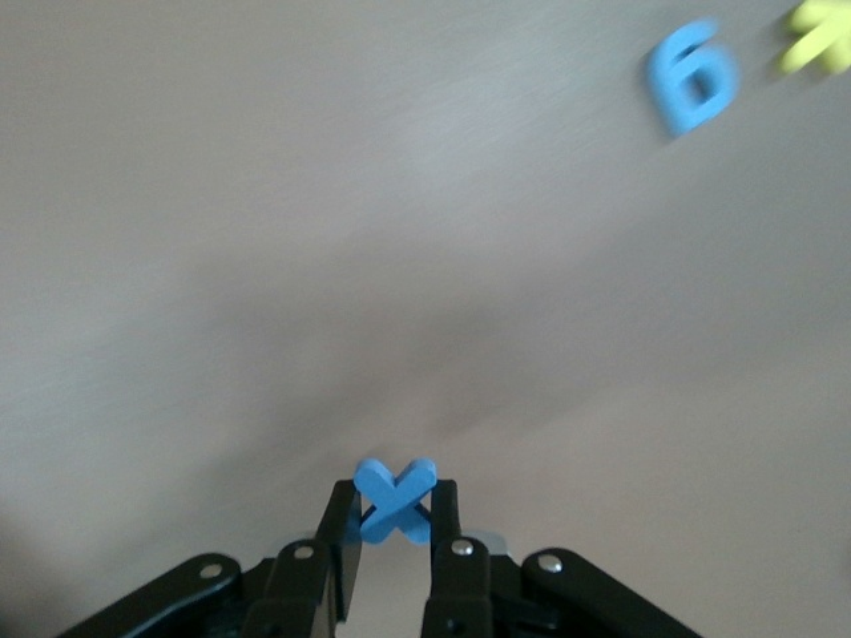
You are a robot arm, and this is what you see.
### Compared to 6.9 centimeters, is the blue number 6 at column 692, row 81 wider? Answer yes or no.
no

